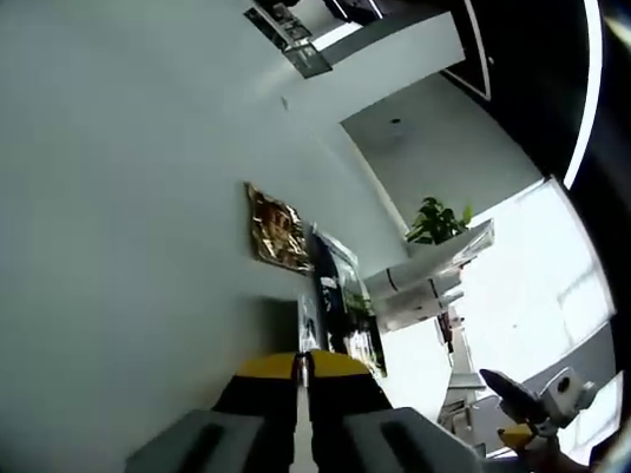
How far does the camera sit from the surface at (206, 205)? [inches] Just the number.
5.2

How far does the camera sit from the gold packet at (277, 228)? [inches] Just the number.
7.4

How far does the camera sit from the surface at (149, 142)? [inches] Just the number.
4.3

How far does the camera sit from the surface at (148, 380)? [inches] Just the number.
2.5

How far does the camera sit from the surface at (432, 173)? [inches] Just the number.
105.4

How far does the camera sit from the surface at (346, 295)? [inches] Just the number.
9.3

